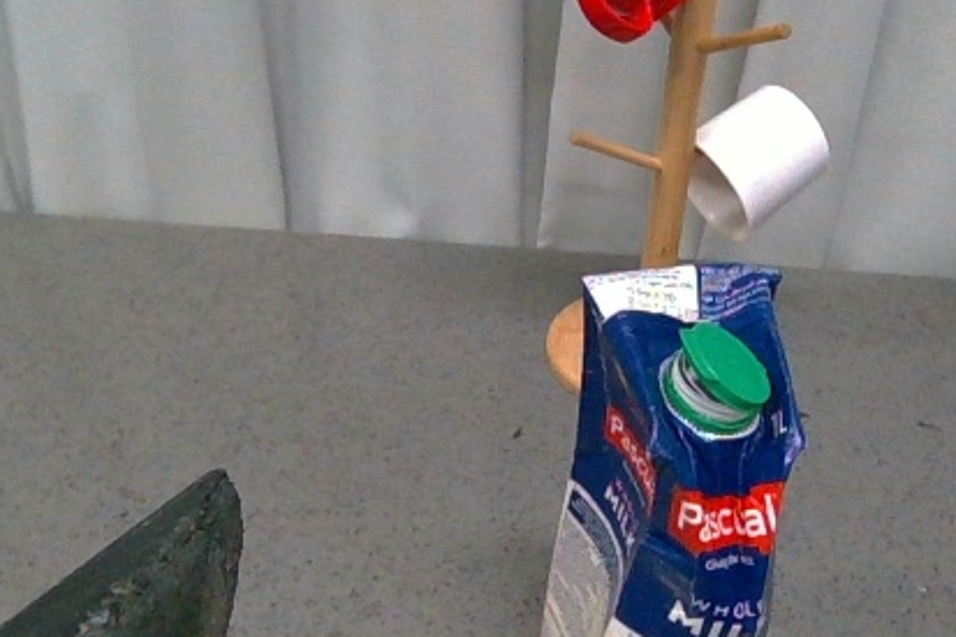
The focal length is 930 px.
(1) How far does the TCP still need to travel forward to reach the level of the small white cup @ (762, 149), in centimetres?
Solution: 42.1 cm from the fingertips.
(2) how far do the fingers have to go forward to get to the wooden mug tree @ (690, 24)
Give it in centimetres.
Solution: About 40.6 cm, forward only.
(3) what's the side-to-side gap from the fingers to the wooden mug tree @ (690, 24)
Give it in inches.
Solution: Should be 2.8 in right.
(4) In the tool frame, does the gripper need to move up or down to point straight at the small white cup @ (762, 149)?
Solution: Move the gripper down.
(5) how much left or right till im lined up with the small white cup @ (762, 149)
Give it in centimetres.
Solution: 11.8 cm right, more or less.
